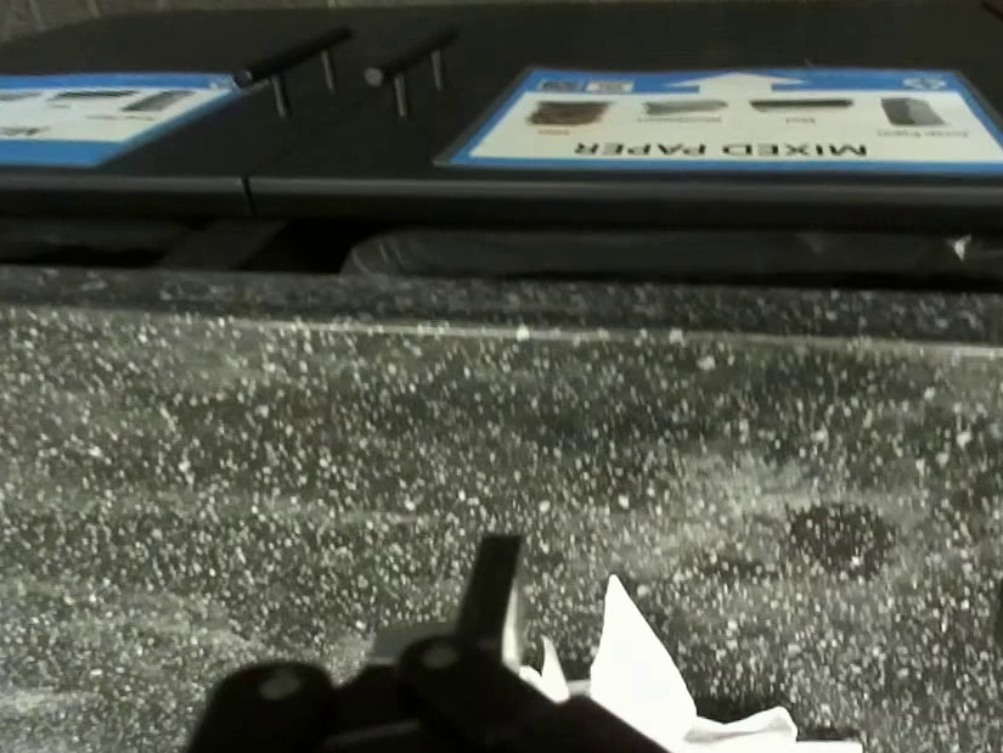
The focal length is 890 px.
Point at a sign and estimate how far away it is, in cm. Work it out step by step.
Position in the image: (821, 119)
Endpoints: (488, 116), (999, 122)
Size in the image = sqrt((999 - 488)^2 + (122 - 116)^2) = 511 px
Physical size: about 28.7 cm
Depth = focal length * physical size / size in the image = 890 * 28.7 / 511 = 50.0 cm
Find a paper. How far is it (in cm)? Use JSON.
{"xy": [637, 689], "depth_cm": 32.4}
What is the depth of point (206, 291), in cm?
29.1
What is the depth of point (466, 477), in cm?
29.9
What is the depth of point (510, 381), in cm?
27.5
